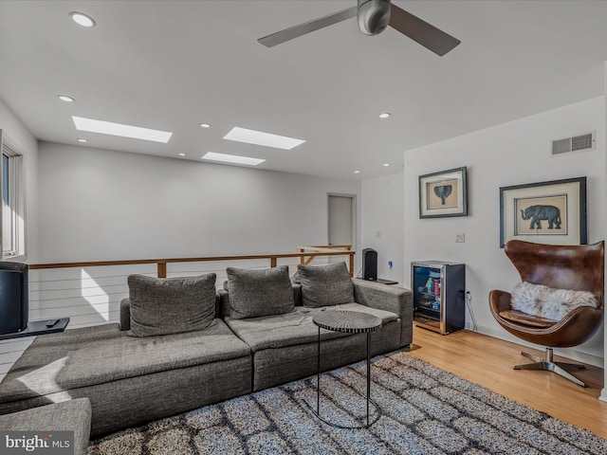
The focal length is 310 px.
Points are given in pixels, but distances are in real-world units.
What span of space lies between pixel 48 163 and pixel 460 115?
204 inches

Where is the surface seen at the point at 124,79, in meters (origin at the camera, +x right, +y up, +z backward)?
(-1.39, 1.15, -2.38)

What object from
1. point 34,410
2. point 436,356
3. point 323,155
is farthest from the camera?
point 323,155

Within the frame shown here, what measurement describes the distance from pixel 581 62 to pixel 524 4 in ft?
3.18

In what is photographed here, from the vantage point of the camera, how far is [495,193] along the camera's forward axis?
3426 millimetres

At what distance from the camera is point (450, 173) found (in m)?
3.85

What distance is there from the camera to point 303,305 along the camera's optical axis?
10.8 ft

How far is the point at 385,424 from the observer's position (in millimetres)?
1864

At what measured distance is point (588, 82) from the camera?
244cm

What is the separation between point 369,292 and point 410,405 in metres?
1.37

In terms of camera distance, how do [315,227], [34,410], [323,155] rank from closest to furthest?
1. [34,410]
2. [323,155]
3. [315,227]

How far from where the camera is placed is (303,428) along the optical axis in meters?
1.81

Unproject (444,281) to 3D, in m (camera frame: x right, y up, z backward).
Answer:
(1.61, -0.61, -3.52)

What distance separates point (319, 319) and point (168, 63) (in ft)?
6.81

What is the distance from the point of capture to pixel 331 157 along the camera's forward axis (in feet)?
16.2

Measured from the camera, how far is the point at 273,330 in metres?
2.47

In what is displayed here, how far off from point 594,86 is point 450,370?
8.61 ft

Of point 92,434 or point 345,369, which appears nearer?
point 92,434

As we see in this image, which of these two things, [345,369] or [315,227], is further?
[315,227]

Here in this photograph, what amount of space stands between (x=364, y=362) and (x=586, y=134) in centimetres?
286

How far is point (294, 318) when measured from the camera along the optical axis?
2797mm

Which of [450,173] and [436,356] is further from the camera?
[450,173]

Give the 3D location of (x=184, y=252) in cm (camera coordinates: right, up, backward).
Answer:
(-199, -42, -513)
